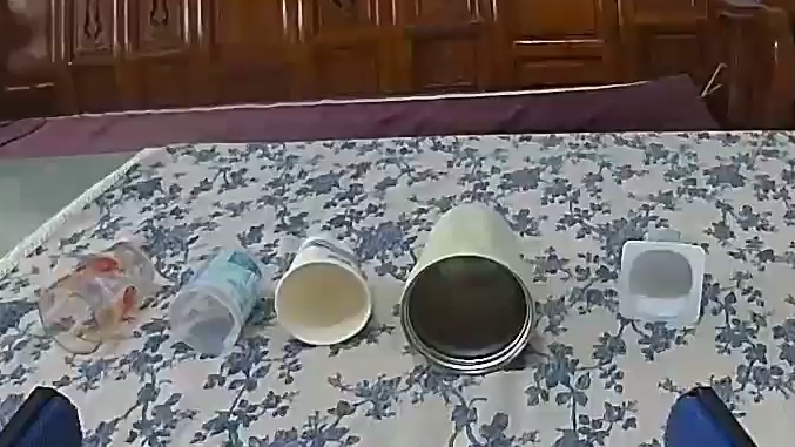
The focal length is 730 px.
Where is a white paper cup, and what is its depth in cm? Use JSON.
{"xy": [322, 292], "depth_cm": 53.8}
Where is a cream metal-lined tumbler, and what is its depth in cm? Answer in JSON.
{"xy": [472, 295], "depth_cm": 50.0}
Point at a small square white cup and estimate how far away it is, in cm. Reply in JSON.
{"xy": [660, 280], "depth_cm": 50.8}
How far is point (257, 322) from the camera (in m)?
0.59
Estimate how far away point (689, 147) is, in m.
0.82
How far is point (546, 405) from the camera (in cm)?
44.8
